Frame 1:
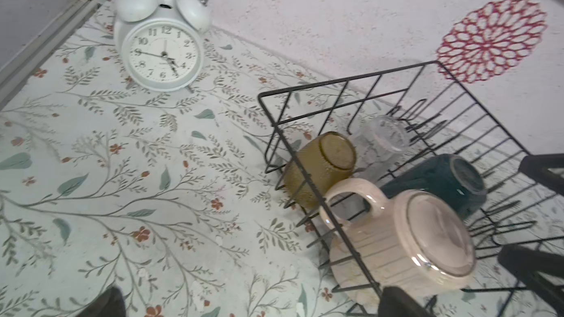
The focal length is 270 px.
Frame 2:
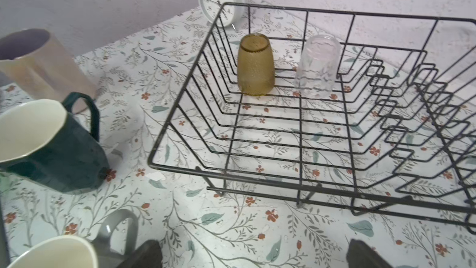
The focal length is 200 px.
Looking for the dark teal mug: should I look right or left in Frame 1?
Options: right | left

right

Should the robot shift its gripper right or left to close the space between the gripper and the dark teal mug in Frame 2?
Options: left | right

left

